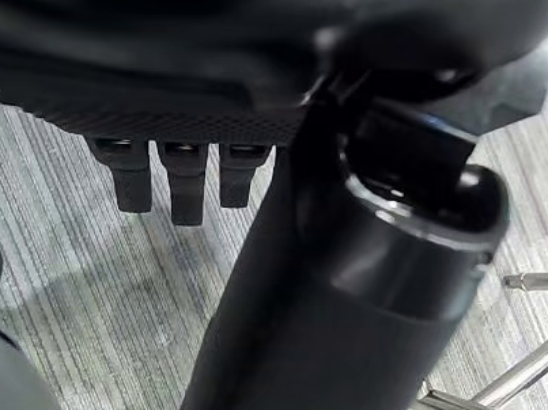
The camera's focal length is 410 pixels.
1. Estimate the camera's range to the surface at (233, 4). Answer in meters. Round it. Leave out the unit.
0.05
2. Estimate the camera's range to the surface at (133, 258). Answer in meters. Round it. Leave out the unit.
0.58
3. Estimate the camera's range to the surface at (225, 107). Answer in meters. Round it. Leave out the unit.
0.07
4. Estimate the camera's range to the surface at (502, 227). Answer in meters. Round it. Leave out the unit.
0.07
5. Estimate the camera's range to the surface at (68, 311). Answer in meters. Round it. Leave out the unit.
0.53
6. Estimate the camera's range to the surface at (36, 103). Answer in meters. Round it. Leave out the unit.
0.06
